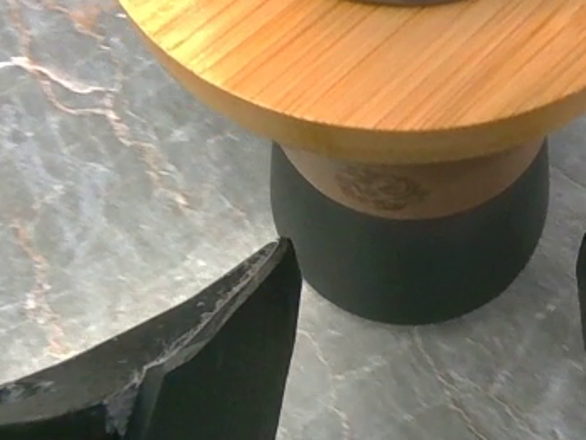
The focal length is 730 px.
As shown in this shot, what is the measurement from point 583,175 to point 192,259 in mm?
135

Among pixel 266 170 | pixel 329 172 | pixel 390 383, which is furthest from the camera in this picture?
pixel 266 170

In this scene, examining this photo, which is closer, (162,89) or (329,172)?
(329,172)

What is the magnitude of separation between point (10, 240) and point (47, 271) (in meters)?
0.02

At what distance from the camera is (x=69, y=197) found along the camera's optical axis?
0.26 meters

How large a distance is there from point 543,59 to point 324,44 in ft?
0.10

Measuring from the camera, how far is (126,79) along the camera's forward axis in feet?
0.91

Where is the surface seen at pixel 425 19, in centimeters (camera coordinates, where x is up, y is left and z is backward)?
(2.8, -1.9, -9.9)

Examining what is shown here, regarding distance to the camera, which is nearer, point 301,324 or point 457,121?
point 457,121

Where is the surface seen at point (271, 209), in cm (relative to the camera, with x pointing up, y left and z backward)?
(0.4, 0.6, -25.1)

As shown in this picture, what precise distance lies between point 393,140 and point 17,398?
0.05 meters

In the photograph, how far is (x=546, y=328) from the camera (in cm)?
22.3

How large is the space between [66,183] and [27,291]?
0.124 feet

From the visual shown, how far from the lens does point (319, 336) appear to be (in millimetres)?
234

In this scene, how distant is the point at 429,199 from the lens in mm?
146

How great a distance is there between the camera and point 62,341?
0.809 feet

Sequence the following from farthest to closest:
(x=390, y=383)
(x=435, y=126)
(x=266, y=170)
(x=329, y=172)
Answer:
(x=266, y=170) > (x=390, y=383) > (x=329, y=172) > (x=435, y=126)

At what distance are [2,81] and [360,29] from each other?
21.6 cm

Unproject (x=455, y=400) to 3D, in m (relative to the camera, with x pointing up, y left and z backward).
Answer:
(-0.055, -0.050, -0.220)

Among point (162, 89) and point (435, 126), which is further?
point (162, 89)

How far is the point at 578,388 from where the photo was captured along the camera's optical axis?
8.47 inches

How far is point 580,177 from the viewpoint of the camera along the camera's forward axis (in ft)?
0.78

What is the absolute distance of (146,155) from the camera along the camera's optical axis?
10.46 inches
